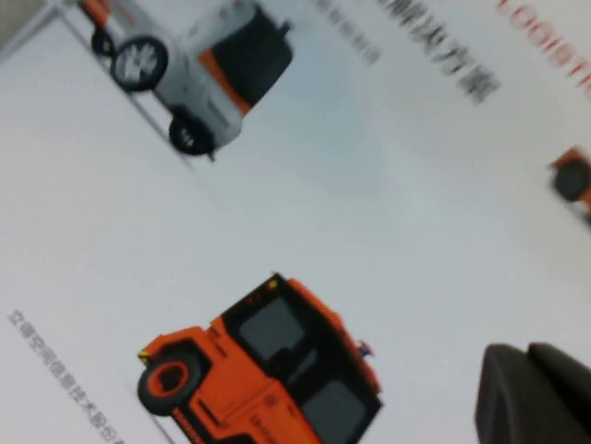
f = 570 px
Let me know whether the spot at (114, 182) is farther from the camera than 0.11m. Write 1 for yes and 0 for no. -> 1
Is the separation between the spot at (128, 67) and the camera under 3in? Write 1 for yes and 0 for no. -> 0
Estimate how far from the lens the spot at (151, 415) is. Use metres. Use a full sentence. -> From the lens, the spot at (151, 415) is about 0.177m away.
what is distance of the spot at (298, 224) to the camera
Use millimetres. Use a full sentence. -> The depth of the spot at (298, 224) is 184mm.
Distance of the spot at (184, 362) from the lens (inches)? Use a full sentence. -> The spot at (184, 362) lies at roughly 7.1in from the camera.
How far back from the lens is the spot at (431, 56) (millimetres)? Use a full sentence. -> The spot at (431, 56) lies at roughly 191mm from the camera.
